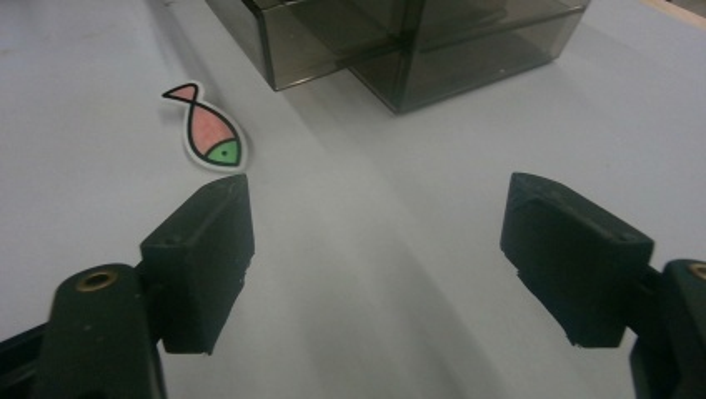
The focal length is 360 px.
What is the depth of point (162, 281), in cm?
6.8
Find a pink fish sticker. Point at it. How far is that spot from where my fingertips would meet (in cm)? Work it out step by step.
Where the fingertips would meet: at (381, 220), depth ≈ 11.2 cm
Pink fish sticker: at (213, 140), depth ≈ 15.9 cm
Ahead = object depth − fingertip depth = 15.9 − 11.2 = 4.7 cm
Right of the fingertips ≈ -7.0 cm
Down from the fingertips ≈ -3.2 cm
Distance = √(ahead² + right² + down²) = √(4.7² + (-7.0)² + (-3.2)²) = 9.0 cm
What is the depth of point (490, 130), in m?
0.19
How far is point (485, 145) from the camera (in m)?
0.18
